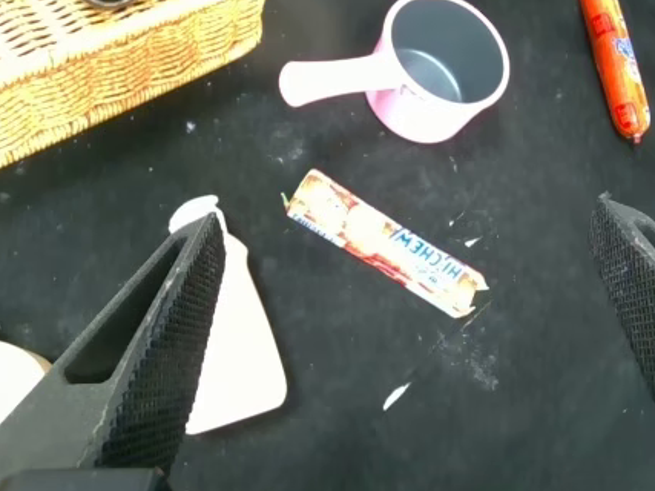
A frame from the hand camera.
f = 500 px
Prompt: Depth of point (6, 333) from the viewer, in millimetres? Format: JSON
Response: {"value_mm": 246}

Prompt: Depth of point (256, 52) from the viewer, in millimetres? Format: JSON
Response: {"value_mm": 332}

Prompt: Depth of point (209, 201) from the viewer, in millimetres? Format: JSON
Response: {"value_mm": 276}

Prompt: Depth of point (583, 166) from the viewer, in millimetres? Format: JSON
Response: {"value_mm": 379}

